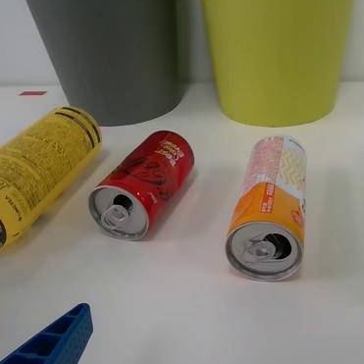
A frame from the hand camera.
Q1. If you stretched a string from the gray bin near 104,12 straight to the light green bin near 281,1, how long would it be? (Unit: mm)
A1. Around 190 mm.

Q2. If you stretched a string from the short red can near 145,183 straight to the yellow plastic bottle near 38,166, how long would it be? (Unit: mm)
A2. Around 102 mm.

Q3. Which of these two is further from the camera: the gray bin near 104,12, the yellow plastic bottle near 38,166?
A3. The gray bin, I'd say.

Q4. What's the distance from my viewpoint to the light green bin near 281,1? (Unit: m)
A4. Looks like 0.382 m.

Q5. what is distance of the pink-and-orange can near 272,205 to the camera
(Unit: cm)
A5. I'd say 25.8 cm.

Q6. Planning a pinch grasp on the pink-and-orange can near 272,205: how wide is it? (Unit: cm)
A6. About 4.8 cm.

